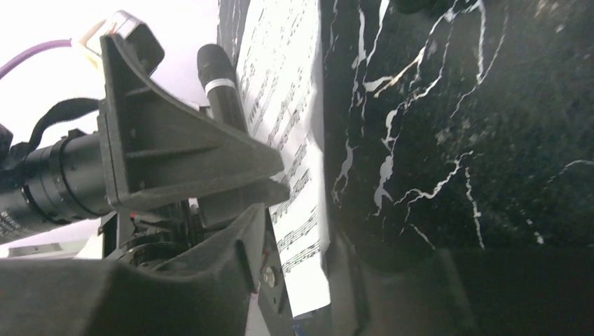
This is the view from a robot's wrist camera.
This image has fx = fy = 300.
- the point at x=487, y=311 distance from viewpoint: 3 cm
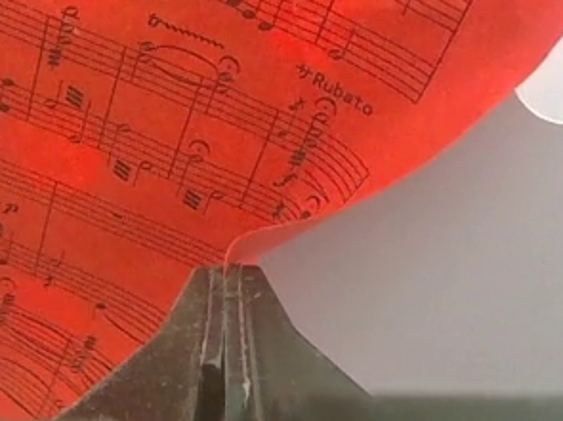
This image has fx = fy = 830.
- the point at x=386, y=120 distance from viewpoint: 13 cm
